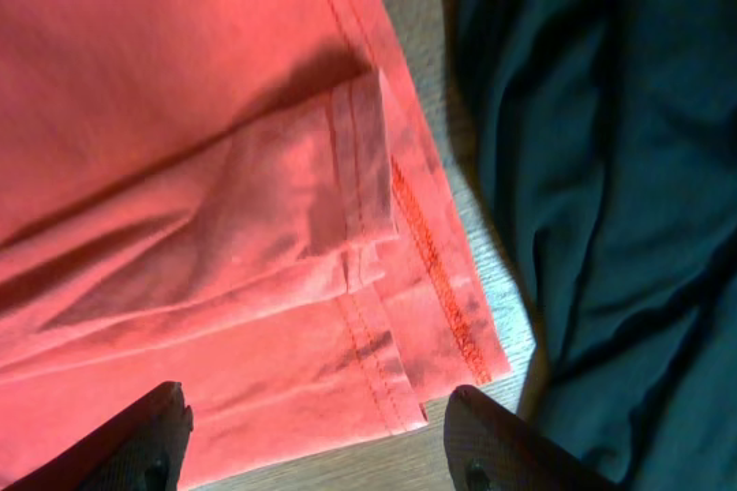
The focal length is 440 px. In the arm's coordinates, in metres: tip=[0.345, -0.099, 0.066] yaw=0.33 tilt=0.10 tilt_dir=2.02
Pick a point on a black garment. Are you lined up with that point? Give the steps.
Black garment: at (609, 83)
Spot straight below the gripper: (318, 282)
Gap right in the image: about 0.083 m
Gap up in the image: about 0.067 m
Image right, in the arm's axes = (cos(yaw), sin(yaw)) = (cos(0.33), sin(0.33)) = (0.946, 0.324)
Image up, in the arm's axes = (-sin(yaw), cos(yaw)) = (-0.324, 0.946)
Move = gap right * image right + gap up * image up = 0.083 * (0.946, 0.324) + 0.067 * (-0.324, 0.946) = (0.057, 0.090) m
Target = tip + move = (0.345, -0.099) + (0.057, 0.090) = (0.402, -0.009) m
Distance to move = sqrt(0.057^2 + 0.090^2) = 0.107 m
Lined up (within 0.02 m)? 0.107 >= 0.02, so no
